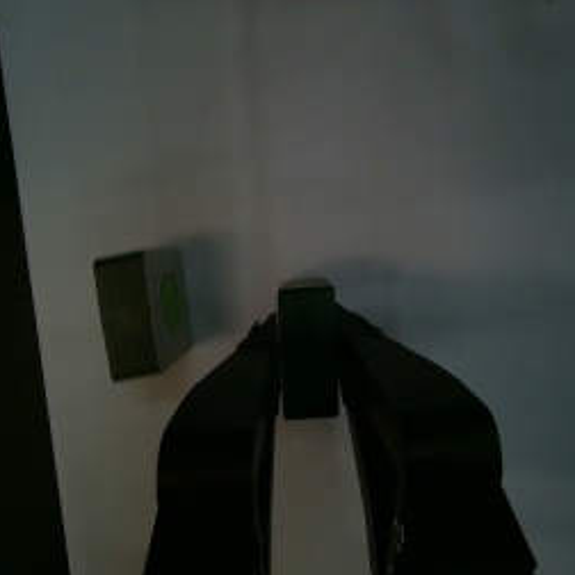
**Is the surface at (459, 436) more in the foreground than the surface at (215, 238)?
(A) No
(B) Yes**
B

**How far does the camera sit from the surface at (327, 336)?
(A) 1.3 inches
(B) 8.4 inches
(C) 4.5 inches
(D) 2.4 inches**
C

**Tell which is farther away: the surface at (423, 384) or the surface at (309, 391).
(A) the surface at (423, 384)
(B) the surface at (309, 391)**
B

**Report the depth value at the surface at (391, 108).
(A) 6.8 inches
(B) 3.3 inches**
A

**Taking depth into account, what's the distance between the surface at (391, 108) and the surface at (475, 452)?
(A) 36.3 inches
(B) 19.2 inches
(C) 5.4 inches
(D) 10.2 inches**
C

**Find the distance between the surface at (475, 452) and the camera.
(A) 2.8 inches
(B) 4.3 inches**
A

